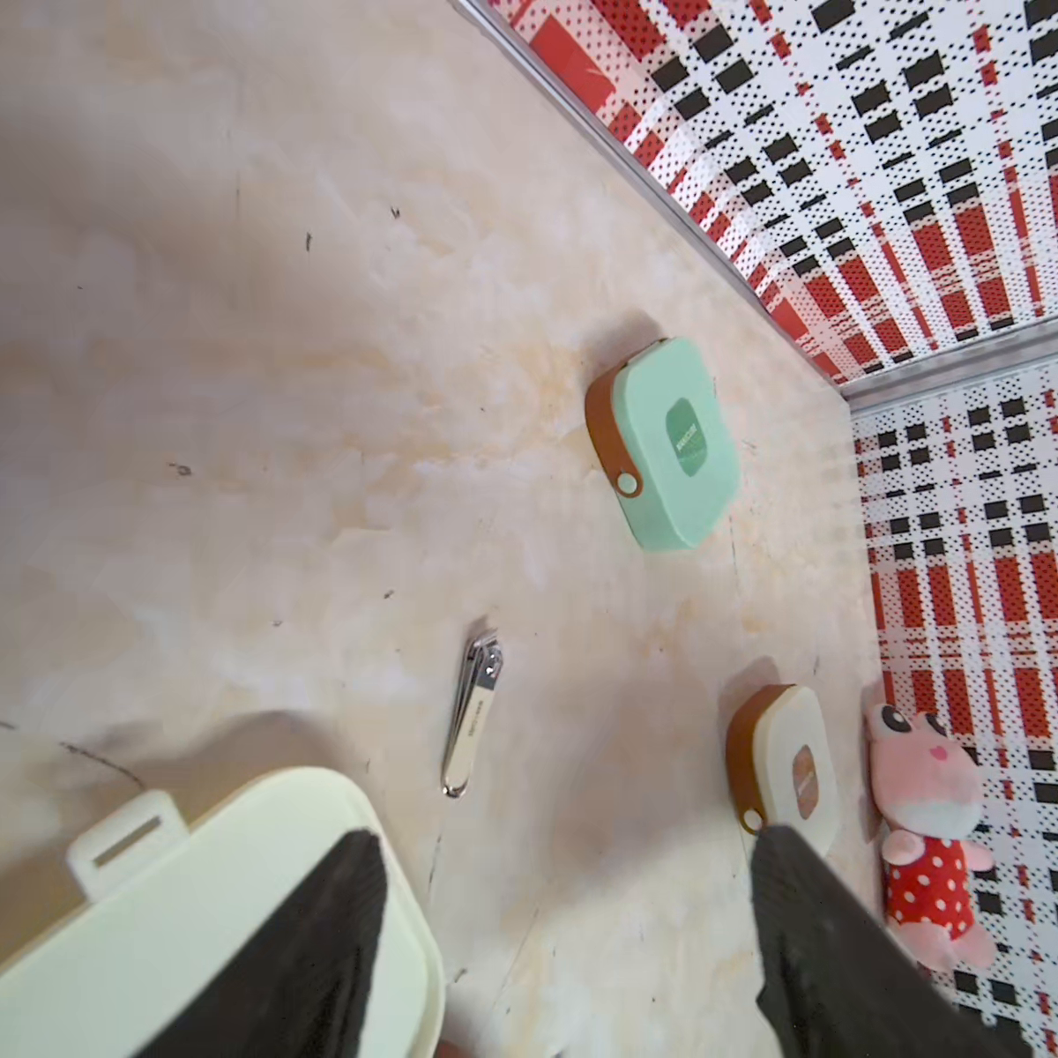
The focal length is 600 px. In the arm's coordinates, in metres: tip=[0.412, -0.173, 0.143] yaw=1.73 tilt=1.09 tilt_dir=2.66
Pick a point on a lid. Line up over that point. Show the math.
Lid: at (677, 438)
Where the gripper would land: (247, 806)
Offset right in the image ≈ 0.201 m
Offset up in the image ≈ 0.171 m
Image right, in the arm's axes = (cos(yaw), sin(yaw)) = (cos(1.73), sin(1.73)) = (-0.159, 0.987)
Image up, in the arm's axes = (-sin(yaw), cos(yaw)) = (-0.987, -0.159)
Move = offset right · image right + offset up · image up = 0.201 · (-0.159, 0.987) + 0.171 · (-0.987, -0.159) = (-0.201, 0.171) m
New position = tip + move = (0.412, -0.173) + (-0.201, 0.171) = (0.211, -0.002) m
Distance to move = √((-0.201)² + 0.171²) = 0.264 m
Lined up before moving (within 0.02 m)? 0.264 ≥ 0.02, so no
